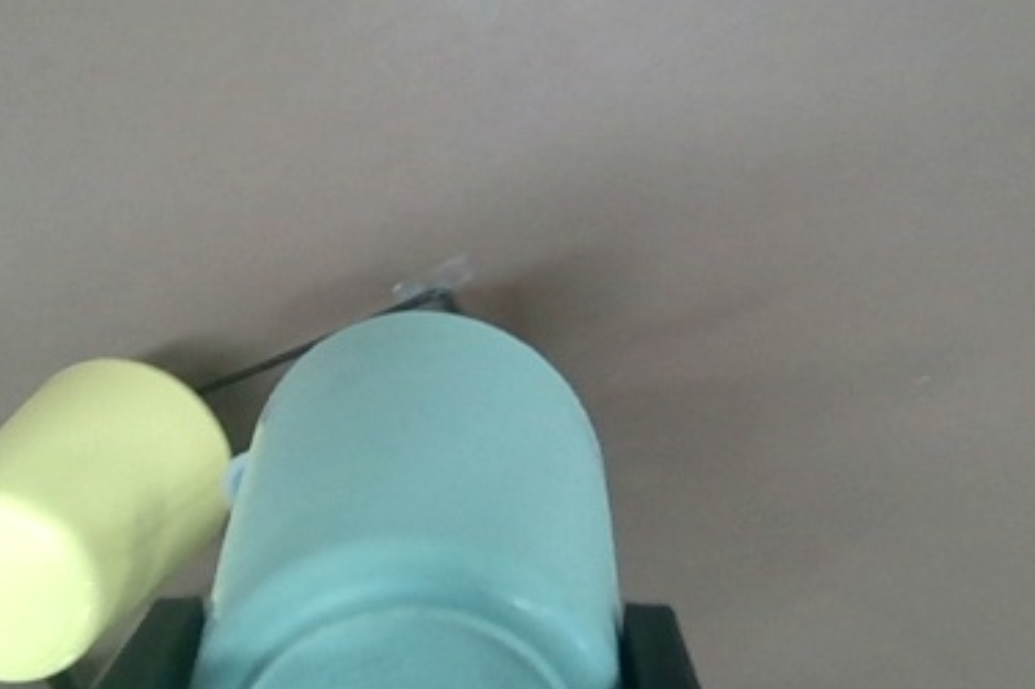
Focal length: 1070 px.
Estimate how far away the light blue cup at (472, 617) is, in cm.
13.2
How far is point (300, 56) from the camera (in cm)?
40.9
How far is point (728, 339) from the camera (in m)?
0.419
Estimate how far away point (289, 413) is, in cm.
17.7
